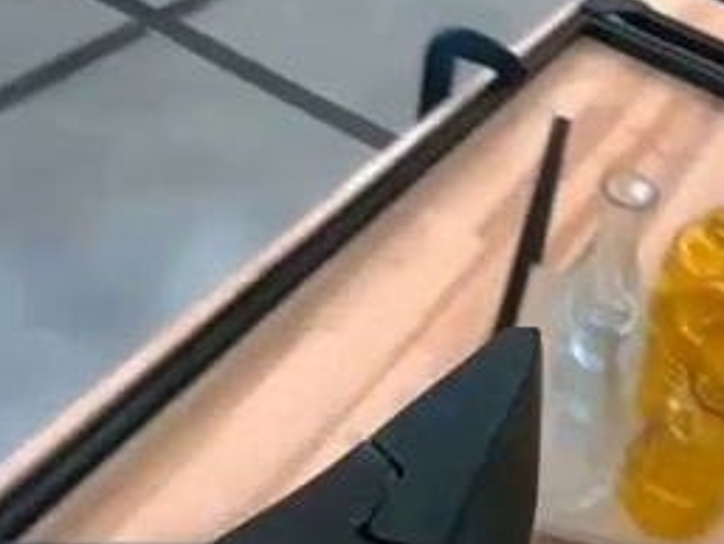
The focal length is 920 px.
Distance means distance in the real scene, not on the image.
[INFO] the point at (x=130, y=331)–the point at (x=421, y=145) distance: 108.6 cm
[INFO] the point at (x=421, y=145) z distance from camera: 78.9 cm
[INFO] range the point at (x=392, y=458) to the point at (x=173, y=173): 201.8 cm
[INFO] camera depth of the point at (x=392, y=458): 7.4 cm
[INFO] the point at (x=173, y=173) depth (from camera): 204.2 cm
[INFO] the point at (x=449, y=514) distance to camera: 6.4 cm
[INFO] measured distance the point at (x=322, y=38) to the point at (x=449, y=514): 242.4 cm
